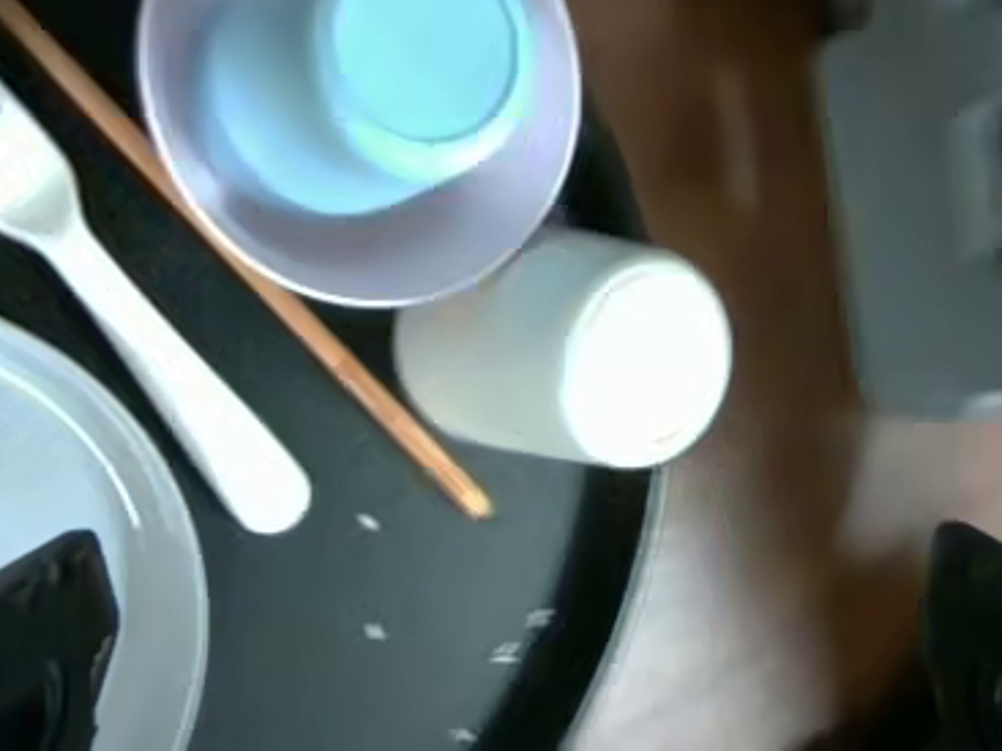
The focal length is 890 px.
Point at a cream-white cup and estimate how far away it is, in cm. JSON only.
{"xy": [591, 353], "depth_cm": 22.3}
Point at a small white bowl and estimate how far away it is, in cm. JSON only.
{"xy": [208, 42], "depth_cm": 21.6}
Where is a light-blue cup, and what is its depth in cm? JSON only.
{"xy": [419, 39], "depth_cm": 19.0}
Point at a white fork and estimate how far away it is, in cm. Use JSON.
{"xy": [116, 288], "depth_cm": 23.8}
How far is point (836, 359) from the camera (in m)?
0.39
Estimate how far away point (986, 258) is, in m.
0.34
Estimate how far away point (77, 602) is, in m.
0.09
